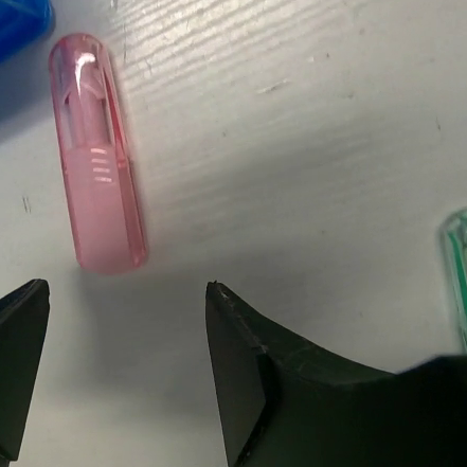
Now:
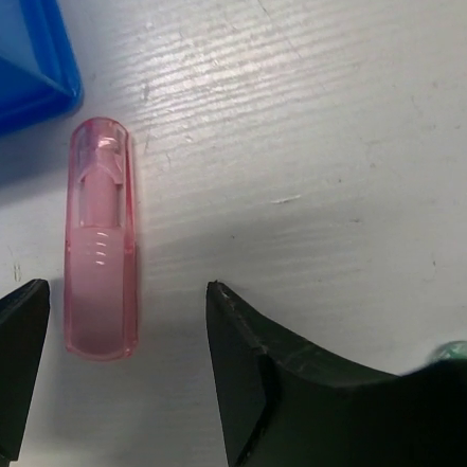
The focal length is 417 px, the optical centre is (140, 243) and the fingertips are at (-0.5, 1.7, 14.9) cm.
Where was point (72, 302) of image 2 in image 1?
[77, 222]
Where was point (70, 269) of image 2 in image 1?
[70, 191]
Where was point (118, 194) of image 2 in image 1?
[103, 110]
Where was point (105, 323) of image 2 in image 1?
[111, 238]
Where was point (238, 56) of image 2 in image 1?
out of view
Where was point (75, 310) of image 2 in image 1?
[82, 230]
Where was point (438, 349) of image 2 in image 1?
[449, 219]
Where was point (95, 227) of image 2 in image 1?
[87, 145]
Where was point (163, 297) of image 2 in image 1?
[166, 207]
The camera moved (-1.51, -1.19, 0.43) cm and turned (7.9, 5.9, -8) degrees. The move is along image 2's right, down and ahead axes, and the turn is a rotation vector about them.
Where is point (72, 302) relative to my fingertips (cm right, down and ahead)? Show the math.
In image 1: (77, 222)
Lens distortion: small
Corrected for the turn = (77, 222) rotated by (-7.9, -5.9, 8) degrees = (32, 268)
Disparity in x = 32 − 72 = -40 px
Pixels from centre = 32 − 140 = -108 px
Depth = (focal length × move right − pixels from centre × move ahead) ÷ disparity = (417 × (-1.51) − (-108) × 0.43) ÷ (-40) = (-629.67 − (-46.44)) ÷ (-40) = -583.23 ÷ (-40) = 14.6 cm
Right of the camera = (x − centre x) × depth ÷ focal length = (72 − 140) × 14.6 ÷ 417 = -2.4 cm
Down from the camera = (y − centre y) × depth ÷ focal length = (302 − 243) × 14.6 ÷ 417 = 2.1 cm
From the fingertips = (right, down, depth) − fingertips = (-2.4, 2.1, 14.6) − (-0.5, 1.7, 14.9) = (-1.9, 0.4, -0.3) cm
Between the fingers? yes
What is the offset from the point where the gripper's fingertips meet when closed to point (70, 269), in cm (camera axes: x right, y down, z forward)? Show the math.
In image 1: (70, 191)
Lens distortion: small
Corrected for the turn = (70, 191) rotated by (-7.9, -5.9, 8) degrees = (30, 236)
Disparity in x = 30 − 70 = -40 px
Pixels from centre = 30 − 140 = -110 px
Depth = (focal length × move right − pixels from centre × move ahead) ÷ disparity = (417 × (-1.51) − (-110) × 0.43) ÷ (-40) = (-629.67 − (-47.3)) ÷ (-40) = -582.37 ÷ (-40) = 14.6 cm
Right of the camera = (x − centre x) × depth ÷ focal length = (70 − 140) × 14.6 ÷ 417 = -2.5 cm
Down from the camera = (y − centre y) × depth ÷ focal length = (269 − 243) × 14.6 ÷ 417 = 0.9 cm
From the fingertips = (right, down, depth) − fingertips = (-2.5, 0.9, 14.6) − (-0.5, 1.7, 14.9) = (-2.0, -0.8, -0.3) cm
Between the fingers? yes
